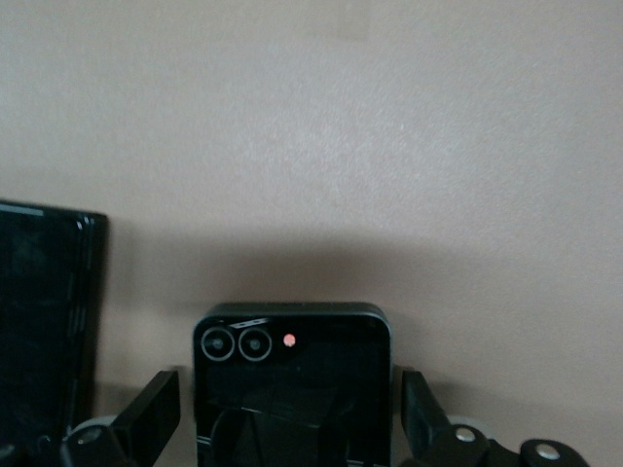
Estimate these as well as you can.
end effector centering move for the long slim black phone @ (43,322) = 9.0cm to the left / 3.3cm up
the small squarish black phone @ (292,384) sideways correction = 0.3cm to the right
